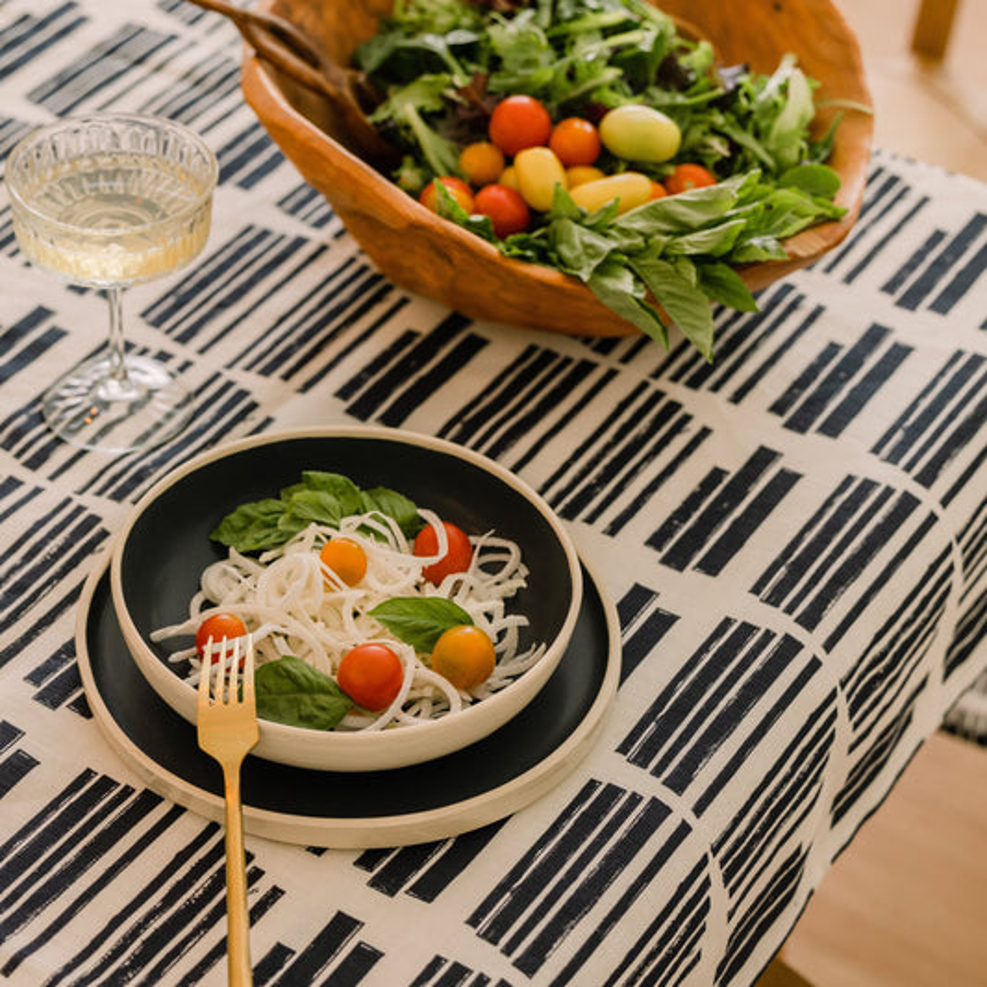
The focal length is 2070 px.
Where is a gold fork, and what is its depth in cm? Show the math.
Position in the image: (232, 750)
Edge pixels: (224, 639), (239, 984)
Size in pixels = √((239 - 224)² + (984 - 639)²) = 345 px
True size ≈ 13.8 cm
Distance from the camera = focal length · true size / size in pixels = 2070 · 13.8 / 345 = 82.8 cm
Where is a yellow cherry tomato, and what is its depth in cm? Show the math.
Position in the image: (639, 134)
Edge pixels: (600, 124), (680, 141)
Size in pixels = √((680 - 600)² + (141 - 124)²) = 82 px
True size ≈ 4.2 cm
Distance from the camera = focal length · true size / size in pixels = 2070 · 4.2 / 82 = 106.0 cm
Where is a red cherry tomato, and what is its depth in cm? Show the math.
Position in the image: (519, 124)
Edge pixels: (489, 130), (550, 119)
Size in pixels = √((550 - 489)² + (130 - 119)²) = 62 px
True size ≈ 3.2 cm
Distance from the camera = focal length · true size / size in pixels = 2070 · 3.2 / 62 = 106.8 cm
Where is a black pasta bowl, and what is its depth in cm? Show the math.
Position in the image: (371, 463)
Edge pixels: (115, 552), (578, 589)
Size in pixels = √((578 - 115)² + (589 - 552)²) = 464 px
True size ≈ 20.8 cm
Distance from the camera = focal length · true size / size in pixels = 2070 · 20.8 / 464 = 92.8 cm
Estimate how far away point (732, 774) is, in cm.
89.9
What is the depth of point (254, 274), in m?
1.122
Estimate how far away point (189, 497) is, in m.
0.936
